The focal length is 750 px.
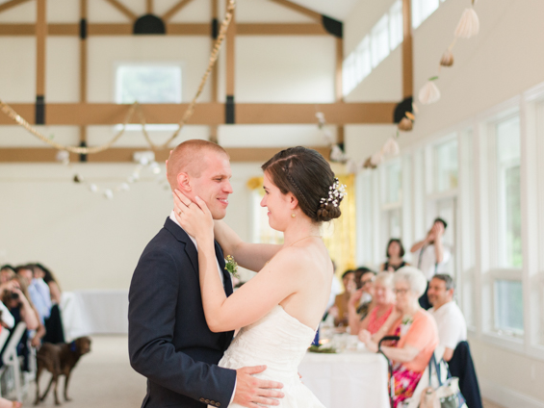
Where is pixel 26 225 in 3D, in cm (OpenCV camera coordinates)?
(-458, 40, 1386)

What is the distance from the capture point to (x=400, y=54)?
32.0ft

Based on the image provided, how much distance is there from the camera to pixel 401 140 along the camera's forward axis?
979 cm

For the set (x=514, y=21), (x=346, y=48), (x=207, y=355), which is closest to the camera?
(x=207, y=355)

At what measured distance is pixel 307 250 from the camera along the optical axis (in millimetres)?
1891

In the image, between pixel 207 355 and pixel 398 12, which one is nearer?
pixel 207 355

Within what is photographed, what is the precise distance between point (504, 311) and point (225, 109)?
4.02m

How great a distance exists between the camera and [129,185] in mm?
13929

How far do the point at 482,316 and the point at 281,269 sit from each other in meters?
5.58

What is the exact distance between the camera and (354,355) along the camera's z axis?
4401 millimetres

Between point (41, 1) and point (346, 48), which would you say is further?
point (346, 48)

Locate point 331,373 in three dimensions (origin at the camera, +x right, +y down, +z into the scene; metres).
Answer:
(0.35, 0.99, 4.38)

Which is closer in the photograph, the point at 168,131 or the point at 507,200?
the point at 507,200

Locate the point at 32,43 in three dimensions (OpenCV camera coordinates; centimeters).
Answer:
(-452, -302, 1398)

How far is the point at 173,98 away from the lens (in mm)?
14009

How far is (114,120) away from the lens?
8913 millimetres

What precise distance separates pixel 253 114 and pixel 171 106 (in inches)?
39.1

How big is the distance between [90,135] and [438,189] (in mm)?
7739

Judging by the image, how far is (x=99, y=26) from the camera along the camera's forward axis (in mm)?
13910

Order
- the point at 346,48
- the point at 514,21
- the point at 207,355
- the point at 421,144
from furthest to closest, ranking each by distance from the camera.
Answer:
the point at 346,48, the point at 421,144, the point at 514,21, the point at 207,355

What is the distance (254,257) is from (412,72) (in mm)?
7362

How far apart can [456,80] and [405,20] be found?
5.79 feet

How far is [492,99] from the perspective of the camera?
6.67m
